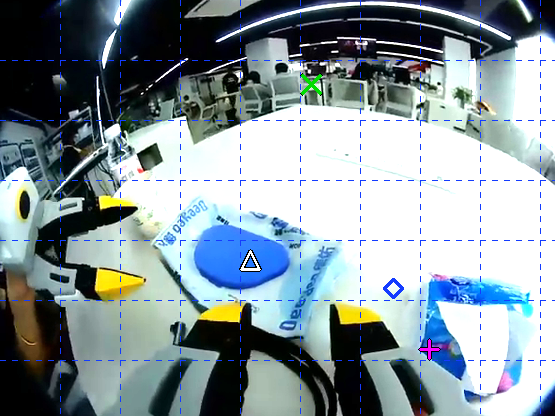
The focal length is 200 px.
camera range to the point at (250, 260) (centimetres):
18.8
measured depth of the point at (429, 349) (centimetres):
6.9
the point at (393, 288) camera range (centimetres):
15.4
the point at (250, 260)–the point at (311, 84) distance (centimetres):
321.4
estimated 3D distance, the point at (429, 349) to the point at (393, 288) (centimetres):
8.7
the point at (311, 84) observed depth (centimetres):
265.8
